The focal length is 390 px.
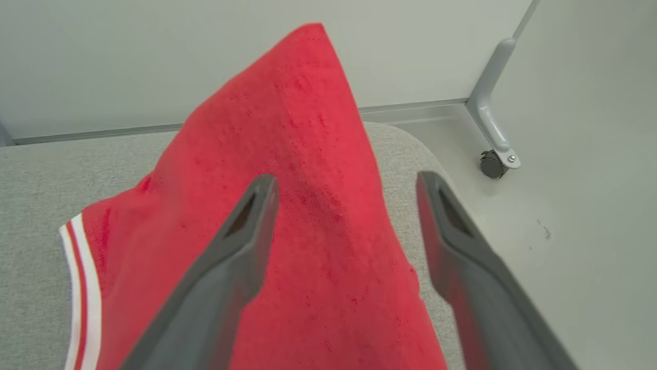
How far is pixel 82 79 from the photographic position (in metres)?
0.61

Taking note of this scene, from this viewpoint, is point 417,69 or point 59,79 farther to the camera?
point 417,69

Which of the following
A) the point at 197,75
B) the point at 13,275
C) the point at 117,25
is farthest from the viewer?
the point at 197,75

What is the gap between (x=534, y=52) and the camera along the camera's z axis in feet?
3.71

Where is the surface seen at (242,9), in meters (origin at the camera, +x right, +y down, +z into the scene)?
(-0.130, -0.266, 0.577)

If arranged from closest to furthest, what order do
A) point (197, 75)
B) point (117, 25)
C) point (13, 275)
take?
point (13, 275) < point (117, 25) < point (197, 75)

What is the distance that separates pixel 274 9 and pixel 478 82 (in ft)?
1.58

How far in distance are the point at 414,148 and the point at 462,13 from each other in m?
0.41

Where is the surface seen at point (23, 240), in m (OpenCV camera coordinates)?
(-0.211, 0.039, 0.272)

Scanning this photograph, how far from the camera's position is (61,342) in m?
0.24

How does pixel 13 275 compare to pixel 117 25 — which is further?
pixel 117 25

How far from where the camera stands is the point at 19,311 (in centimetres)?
24.6

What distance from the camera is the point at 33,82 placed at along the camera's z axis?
0.60 m

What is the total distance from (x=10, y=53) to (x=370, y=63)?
0.57 m

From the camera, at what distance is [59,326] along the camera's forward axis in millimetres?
245

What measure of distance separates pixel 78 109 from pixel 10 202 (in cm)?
44.2

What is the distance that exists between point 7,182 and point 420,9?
60.7cm

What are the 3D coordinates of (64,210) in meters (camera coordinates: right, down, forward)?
(-0.195, 0.019, 0.291)

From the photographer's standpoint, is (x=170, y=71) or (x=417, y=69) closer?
(x=170, y=71)

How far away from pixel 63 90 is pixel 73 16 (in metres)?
0.15

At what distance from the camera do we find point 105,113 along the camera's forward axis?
66.5 cm

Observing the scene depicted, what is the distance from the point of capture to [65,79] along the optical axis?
1.990ft

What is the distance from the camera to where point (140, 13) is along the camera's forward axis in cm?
54.7
